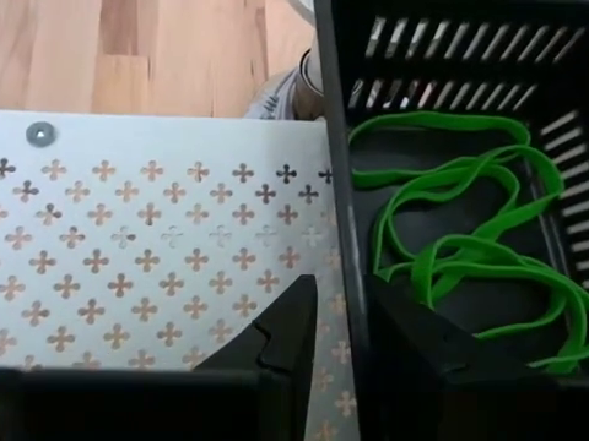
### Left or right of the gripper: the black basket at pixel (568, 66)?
right

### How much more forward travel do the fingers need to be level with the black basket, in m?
0.065 meters

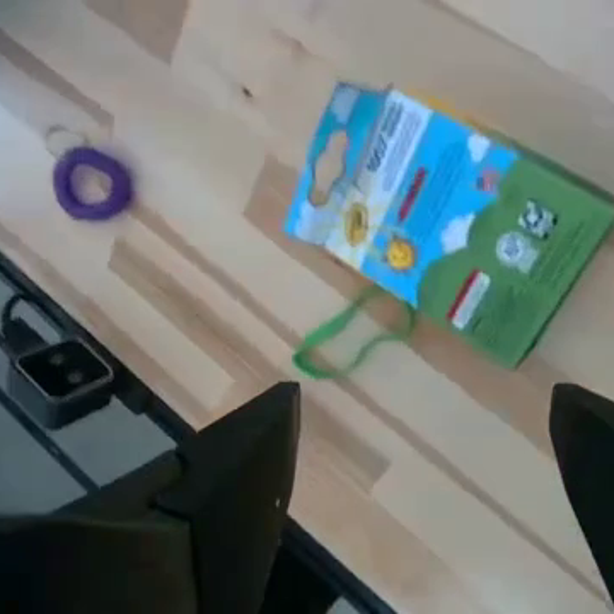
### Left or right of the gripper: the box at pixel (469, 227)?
right

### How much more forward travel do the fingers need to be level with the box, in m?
0.109 meters

